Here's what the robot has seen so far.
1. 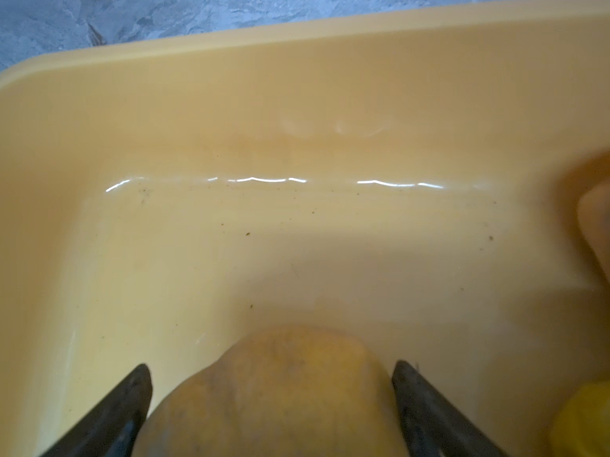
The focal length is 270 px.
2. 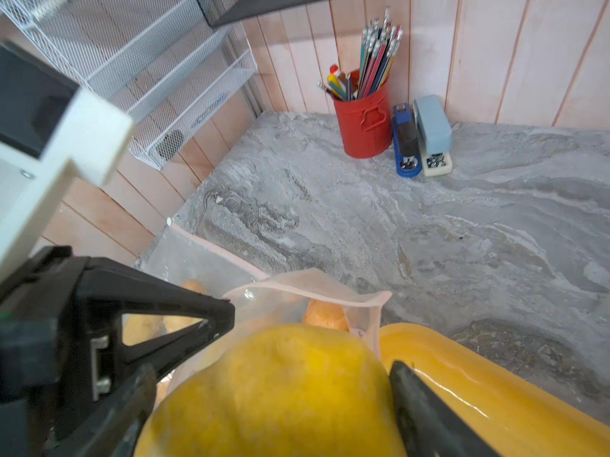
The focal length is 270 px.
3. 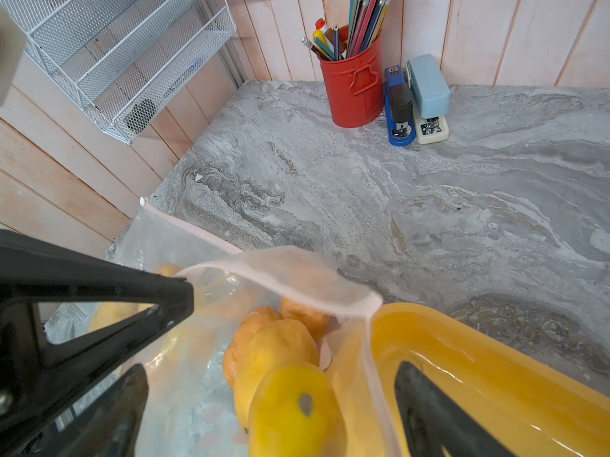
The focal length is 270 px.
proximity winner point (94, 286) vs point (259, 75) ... Point (94, 286)
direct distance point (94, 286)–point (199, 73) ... 0.71 m
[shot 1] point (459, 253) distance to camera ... 0.13 m
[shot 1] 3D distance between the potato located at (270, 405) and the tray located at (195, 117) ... 0.11 m
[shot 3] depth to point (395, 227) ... 0.37 m
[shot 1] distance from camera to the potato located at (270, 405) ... 0.07 m
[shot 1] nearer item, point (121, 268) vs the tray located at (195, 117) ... The tray located at (195, 117)
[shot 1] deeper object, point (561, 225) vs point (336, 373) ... Point (561, 225)
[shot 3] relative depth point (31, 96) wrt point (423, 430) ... 0.32 m
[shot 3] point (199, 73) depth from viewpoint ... 0.65 m
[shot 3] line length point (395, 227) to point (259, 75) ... 0.56 m
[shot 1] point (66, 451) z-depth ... 0.05 m
